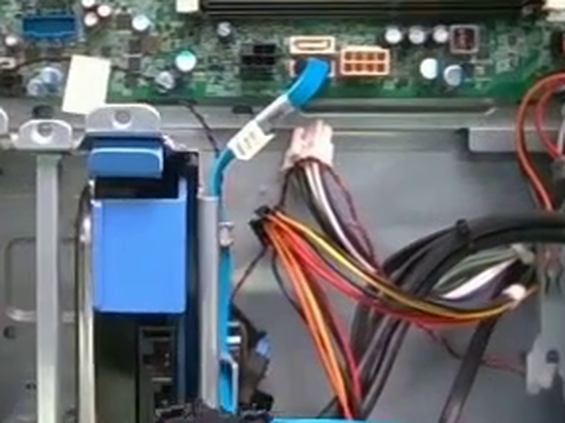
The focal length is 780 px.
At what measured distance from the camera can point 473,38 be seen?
32.4 cm

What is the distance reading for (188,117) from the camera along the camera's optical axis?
0.32 m

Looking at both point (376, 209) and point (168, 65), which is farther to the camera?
point (376, 209)

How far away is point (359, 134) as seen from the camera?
336 millimetres

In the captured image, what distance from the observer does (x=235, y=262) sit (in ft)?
1.11

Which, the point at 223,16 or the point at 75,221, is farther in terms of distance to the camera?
the point at 223,16

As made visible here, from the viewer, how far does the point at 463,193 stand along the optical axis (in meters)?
0.34

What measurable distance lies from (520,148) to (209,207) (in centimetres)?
17.2

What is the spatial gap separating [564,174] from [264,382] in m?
0.15

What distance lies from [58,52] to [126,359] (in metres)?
0.17

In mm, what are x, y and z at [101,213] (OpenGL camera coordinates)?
(-42, -1, -177)

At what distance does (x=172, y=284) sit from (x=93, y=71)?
112mm

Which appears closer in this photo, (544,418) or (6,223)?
(6,223)

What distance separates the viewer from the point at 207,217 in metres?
0.19

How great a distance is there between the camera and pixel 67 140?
175 millimetres

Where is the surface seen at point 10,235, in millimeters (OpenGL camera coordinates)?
(-119, -11, -329)

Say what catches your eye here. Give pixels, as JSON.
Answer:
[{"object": "cables", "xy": [353, 284]}]

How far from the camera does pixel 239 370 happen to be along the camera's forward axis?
316 mm
